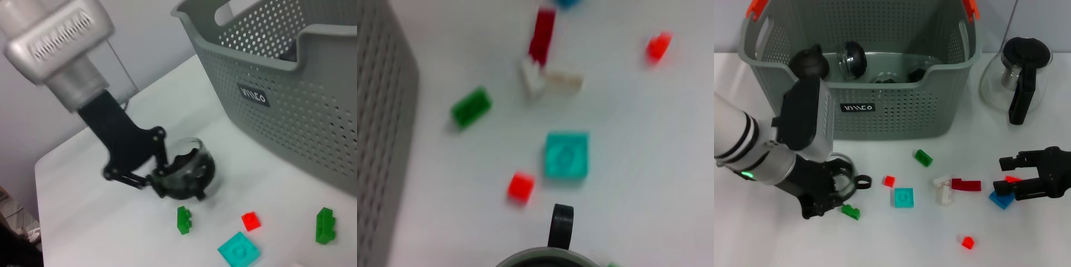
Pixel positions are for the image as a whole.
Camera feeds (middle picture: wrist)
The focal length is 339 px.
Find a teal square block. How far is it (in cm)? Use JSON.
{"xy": [566, 156], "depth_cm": 26.4}
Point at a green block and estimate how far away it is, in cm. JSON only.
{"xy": [471, 107], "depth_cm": 28.8}
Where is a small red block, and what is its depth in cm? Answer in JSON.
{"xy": [522, 186], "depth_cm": 25.8}
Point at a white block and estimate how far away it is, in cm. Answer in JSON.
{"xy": [549, 82], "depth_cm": 29.5}
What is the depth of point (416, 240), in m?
0.243
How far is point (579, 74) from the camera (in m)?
0.296
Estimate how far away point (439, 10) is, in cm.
33.1
